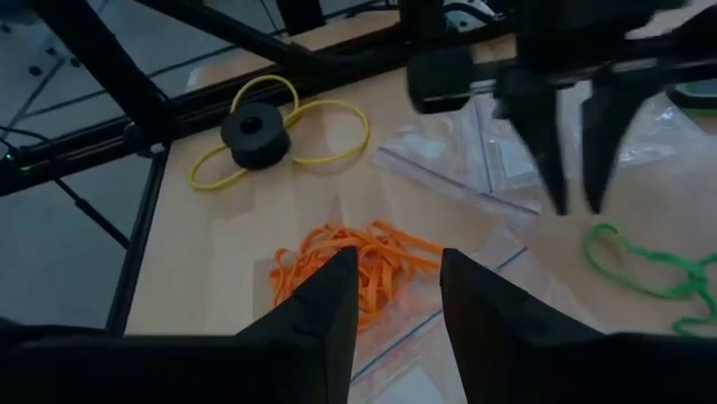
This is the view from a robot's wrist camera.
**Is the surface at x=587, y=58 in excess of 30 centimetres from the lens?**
no

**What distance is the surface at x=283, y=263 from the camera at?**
~30.7 centimetres

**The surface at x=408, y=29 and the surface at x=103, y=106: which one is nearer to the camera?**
the surface at x=408, y=29

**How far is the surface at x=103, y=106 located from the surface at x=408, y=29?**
~242.2 centimetres

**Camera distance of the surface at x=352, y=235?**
~29.4 centimetres

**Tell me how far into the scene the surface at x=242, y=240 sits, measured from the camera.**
~34.0 centimetres

